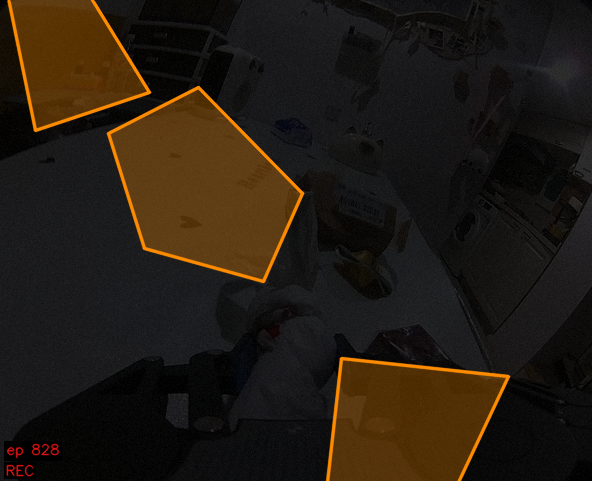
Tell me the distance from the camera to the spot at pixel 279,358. 111 mm
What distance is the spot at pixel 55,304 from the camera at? 139 mm
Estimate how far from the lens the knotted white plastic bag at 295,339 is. 121 mm
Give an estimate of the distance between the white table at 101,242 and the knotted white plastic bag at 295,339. 191 mm
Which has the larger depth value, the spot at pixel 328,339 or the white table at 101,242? the white table at 101,242
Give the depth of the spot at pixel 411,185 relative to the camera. 1064 mm
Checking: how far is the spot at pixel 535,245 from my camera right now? 1610 mm
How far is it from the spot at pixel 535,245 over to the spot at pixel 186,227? 2311 mm
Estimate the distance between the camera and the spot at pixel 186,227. 272 mm
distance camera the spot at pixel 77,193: 249 mm
